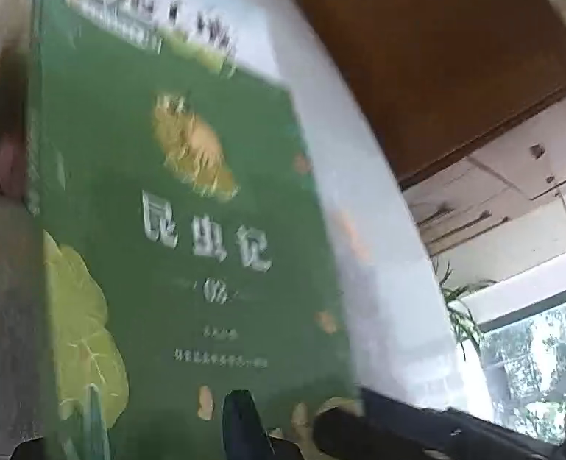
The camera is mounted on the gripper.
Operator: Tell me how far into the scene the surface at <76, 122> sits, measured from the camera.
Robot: About 13.4 cm.
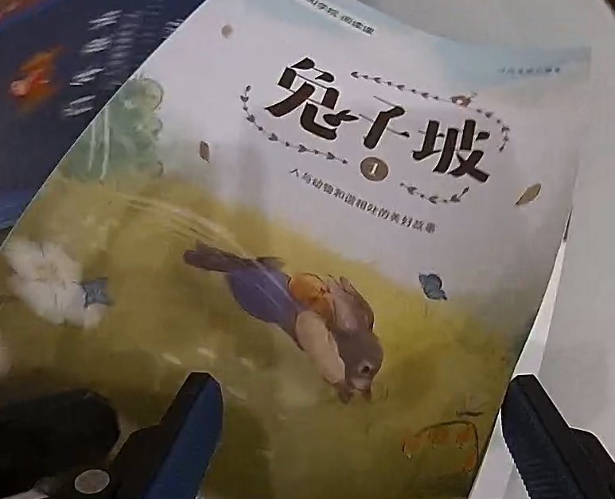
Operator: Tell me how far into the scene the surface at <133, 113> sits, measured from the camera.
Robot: About 15.3 cm.
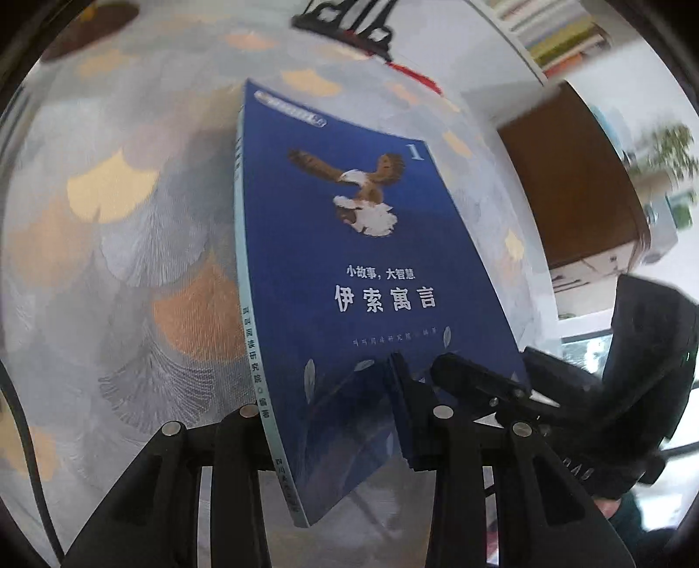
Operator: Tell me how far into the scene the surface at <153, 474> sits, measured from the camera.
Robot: About 4.7 cm.
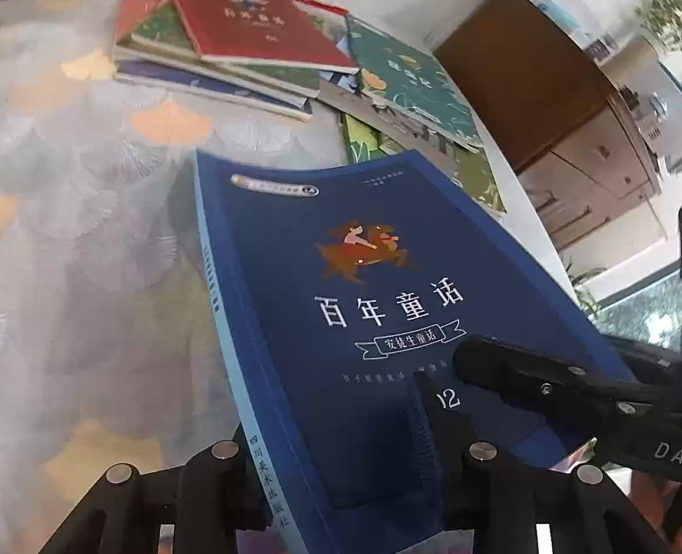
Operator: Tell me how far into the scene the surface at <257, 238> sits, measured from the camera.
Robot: About 17.1 cm.
